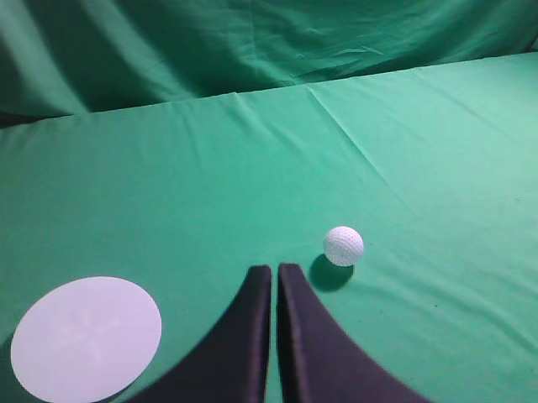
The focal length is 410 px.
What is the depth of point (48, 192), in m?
0.51
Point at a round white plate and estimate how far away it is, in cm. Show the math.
Pixel: (88, 337)
Edge pixels: (13, 340), (160, 340)
Apparent size = 160 − 13 = 147 px
Actual size ≈ 12.1 cm
Depth = focal length × actual size ÷ apparent size = 410 × 12.1 ÷ 147 = 33.7 cm
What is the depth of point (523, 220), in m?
0.48
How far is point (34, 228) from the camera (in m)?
0.46
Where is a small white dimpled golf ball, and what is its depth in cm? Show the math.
Pixel: (342, 243)
Edge pixels: (329, 232), (357, 260)
Apparent size = √((357 − 329)² + (260 − 232)²) = 40 px
Actual size ≈ 3.9 cm
Depth = focal length × actual size ÷ apparent size = 410 × 3.9 ÷ 40 = 40.0 cm
